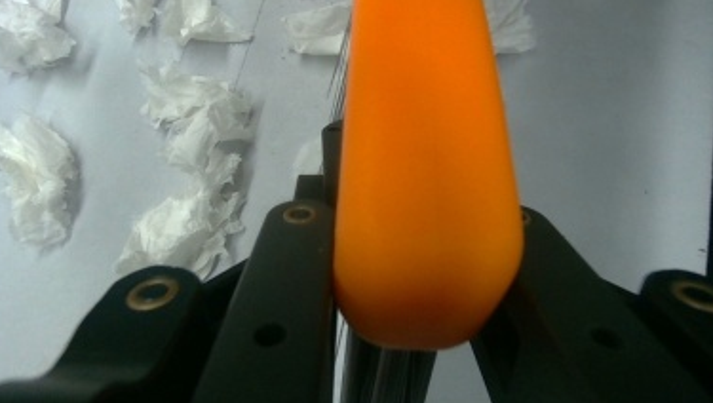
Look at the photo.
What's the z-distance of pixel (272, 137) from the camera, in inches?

~7.0 in.

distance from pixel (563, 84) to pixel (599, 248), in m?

~0.070 m.

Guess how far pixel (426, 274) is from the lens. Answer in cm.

~6.4 cm.

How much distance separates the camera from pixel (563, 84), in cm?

~17.4 cm.

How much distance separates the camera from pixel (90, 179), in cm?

~17.9 cm.

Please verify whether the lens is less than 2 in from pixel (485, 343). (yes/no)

No.

